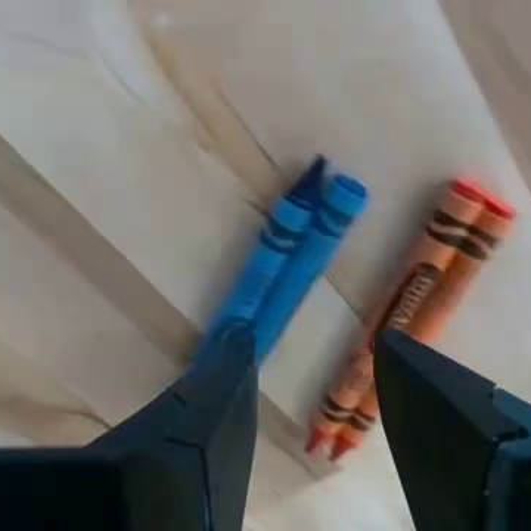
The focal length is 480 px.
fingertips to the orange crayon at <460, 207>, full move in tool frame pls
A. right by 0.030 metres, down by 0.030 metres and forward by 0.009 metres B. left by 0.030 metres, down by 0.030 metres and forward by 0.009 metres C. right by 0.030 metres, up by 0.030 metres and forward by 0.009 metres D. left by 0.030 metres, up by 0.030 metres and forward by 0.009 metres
C. right by 0.030 metres, up by 0.030 metres and forward by 0.009 metres
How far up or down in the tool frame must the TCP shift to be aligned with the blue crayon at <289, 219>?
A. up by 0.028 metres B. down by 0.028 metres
A. up by 0.028 metres
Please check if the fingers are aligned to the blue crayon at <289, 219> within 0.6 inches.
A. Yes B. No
B. No
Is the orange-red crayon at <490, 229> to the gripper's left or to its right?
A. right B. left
A. right
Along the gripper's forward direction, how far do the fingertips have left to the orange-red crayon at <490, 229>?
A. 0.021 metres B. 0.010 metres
B. 0.010 metres
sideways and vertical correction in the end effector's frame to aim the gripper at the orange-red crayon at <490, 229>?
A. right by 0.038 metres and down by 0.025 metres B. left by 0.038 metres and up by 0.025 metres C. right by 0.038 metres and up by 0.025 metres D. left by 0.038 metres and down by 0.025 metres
C. right by 0.038 metres and up by 0.025 metres
